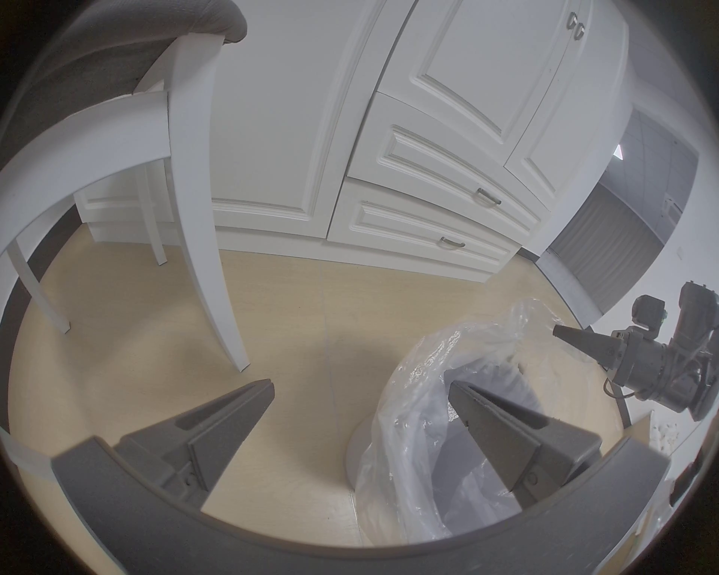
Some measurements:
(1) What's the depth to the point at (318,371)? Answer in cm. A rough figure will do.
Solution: It's roughly 36 centimetres from the lens.
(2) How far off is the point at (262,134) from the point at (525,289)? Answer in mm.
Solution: Close to 1572 millimetres.
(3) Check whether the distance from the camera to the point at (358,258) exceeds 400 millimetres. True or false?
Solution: True
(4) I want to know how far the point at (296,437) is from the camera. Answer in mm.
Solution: I'd estimate 265 millimetres.
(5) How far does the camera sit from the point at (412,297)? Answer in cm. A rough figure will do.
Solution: Its depth is about 61 centimetres.
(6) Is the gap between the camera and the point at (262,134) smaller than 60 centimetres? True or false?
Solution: True
